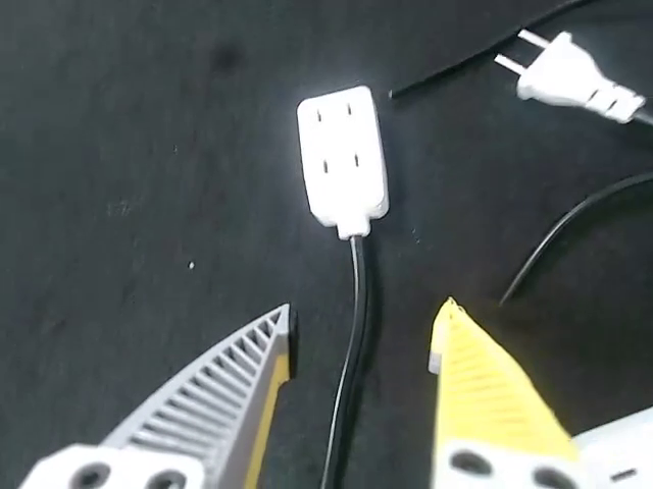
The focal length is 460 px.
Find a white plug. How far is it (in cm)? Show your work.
Position in the image: (343, 163)
Edges: (331, 94), (355, 234)
Size in the image = sqrt((355 - 331)^2 + (234 - 94)^2) = 142 px
Physical size ≈ 5.6 cm
Depth = focal length * physical size / size in the image = 460 * 5.6 / 142 = 18.1 cm
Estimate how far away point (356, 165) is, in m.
0.17
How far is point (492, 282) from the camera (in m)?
0.17
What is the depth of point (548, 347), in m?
0.16
